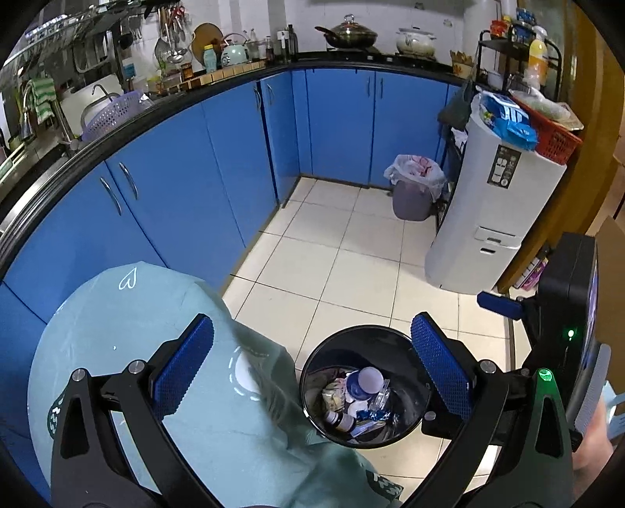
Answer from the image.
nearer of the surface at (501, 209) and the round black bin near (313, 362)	The round black bin near (313, 362)
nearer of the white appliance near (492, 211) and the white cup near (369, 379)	The white cup
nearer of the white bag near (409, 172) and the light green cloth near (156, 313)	The light green cloth
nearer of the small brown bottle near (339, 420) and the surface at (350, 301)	The small brown bottle near (339, 420)
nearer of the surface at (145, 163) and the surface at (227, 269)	The surface at (145, 163)
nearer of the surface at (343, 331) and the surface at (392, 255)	The surface at (343, 331)
